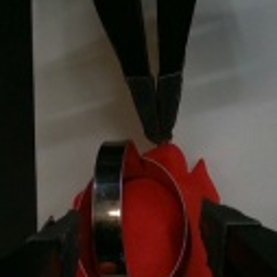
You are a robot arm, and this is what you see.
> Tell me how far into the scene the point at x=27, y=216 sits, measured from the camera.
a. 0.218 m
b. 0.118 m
a. 0.218 m
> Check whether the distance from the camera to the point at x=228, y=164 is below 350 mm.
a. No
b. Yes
b. Yes
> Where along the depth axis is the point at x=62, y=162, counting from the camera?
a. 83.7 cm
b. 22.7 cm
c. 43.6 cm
b. 22.7 cm
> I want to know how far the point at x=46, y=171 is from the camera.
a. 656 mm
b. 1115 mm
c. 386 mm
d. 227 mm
d. 227 mm
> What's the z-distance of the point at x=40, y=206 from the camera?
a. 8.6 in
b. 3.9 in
a. 8.6 in
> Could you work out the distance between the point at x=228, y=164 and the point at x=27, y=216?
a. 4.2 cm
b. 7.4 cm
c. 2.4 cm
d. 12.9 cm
d. 12.9 cm
